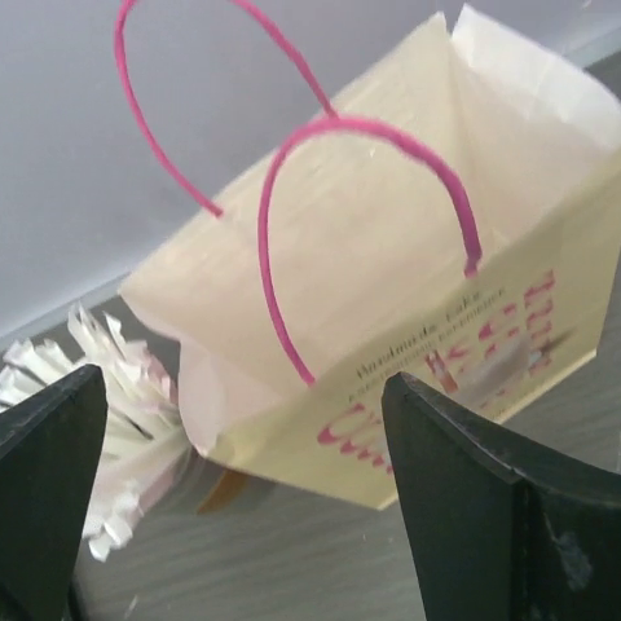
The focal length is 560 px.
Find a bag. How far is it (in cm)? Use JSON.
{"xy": [373, 287], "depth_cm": 38.8}
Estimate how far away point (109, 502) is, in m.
0.320
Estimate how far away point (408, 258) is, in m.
0.381
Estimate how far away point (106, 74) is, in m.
0.437
